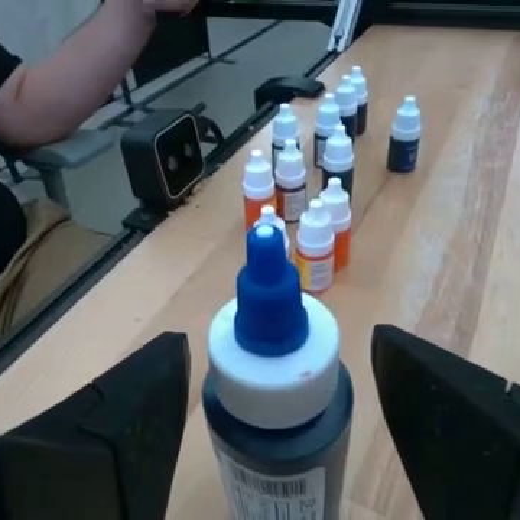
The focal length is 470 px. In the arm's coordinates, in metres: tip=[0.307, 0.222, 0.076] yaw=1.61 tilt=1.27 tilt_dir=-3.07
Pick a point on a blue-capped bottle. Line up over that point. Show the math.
Blue-capped bottle: at (279, 395)
Going straight down, the gripper lands at: (296, 509)
Offset right in the image ~ -0.002 m
Offset up in the image ~ -0.020 m, ignoring height (the point only appears above the landing spot because of the viewpoint)
Image right, in the arm's axes = (cos(yaw), sin(yaw)) = (cos(1.61), sin(1.61)) = (-0.039, 0.999)
Image up, in the arm's axes = (-sin(yaw), cos(yaw)) = (-0.999, -0.039)
Move = offset right * image right + offset up * image up = -0.002 * (-0.039, 0.999) + (-0.020) * (-0.999, -0.039) = (0.020, -0.001) m
Target = tip + move = (0.307, 0.222) + (0.020, -0.001) = (0.327, 0.221) m
Length of the move = sqrt(0.020**2 + (-0.001)**2) = 0.02002 m
Lined up to begin with (within 0.02 m)? 0.02002 >= 0.02, so no
